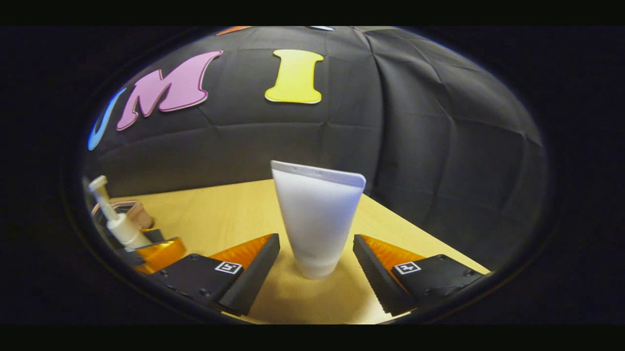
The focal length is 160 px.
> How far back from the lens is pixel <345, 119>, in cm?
Pixel <345, 119> sits about 52 cm away.
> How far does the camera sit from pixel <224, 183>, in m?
Looks like 0.44 m.
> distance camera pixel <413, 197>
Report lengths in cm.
About 58 cm from the camera.
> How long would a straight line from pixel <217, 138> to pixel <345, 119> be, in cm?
~44 cm
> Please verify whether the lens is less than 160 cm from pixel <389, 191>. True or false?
True.
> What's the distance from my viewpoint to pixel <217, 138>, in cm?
The depth is 37 cm.
